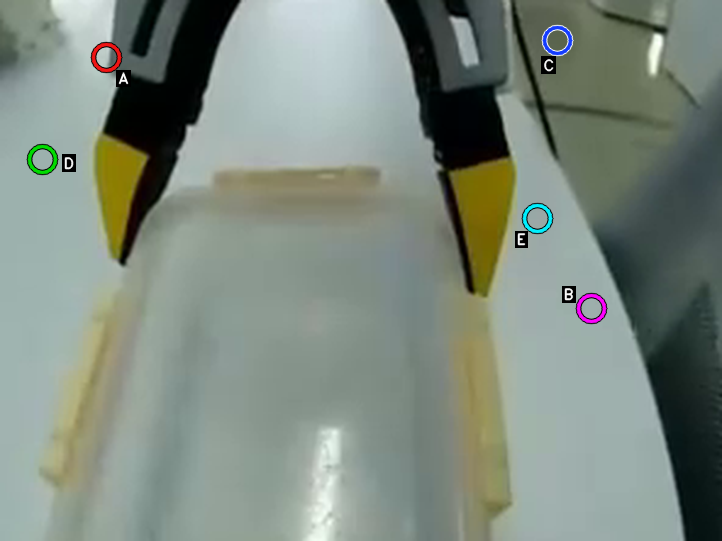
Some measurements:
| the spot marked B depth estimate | 24.7 cm |
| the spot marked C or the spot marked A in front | The spot marked A |
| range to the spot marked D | 33.0 cm |
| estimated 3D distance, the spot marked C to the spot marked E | 274.9 cm |
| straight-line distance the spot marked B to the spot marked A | 48.9 cm |
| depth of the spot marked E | 29.0 cm |
